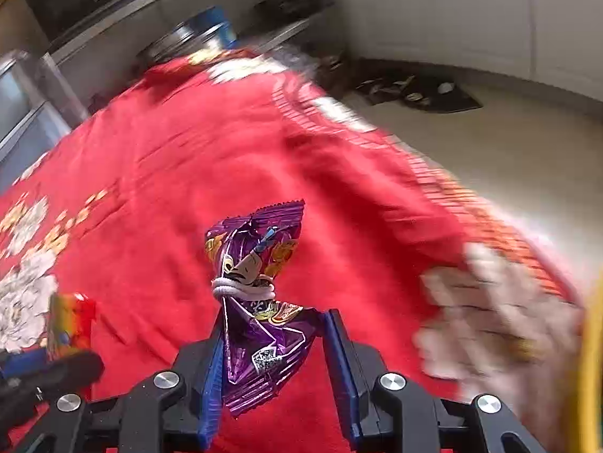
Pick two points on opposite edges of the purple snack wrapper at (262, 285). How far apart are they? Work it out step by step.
Physical span ≈ 6.7 cm
Edges: (255, 211), (274, 396)
Span in pixels = √((274 − 255)² + (396 − 211)²) = 186 px
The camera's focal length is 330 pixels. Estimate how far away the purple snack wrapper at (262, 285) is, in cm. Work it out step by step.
Distance from the camera = focal length × physical span / span in pixels = 330 × 6.7 / 186 = 11.9 cm
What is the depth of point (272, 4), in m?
1.10
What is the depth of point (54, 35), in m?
0.56
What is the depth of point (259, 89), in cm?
34.6
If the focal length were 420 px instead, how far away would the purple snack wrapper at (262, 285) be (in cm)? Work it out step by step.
Distance from the camera = focal length × physical span / span in pixels = 420 × 6.7 / 186 = 15.1 cm
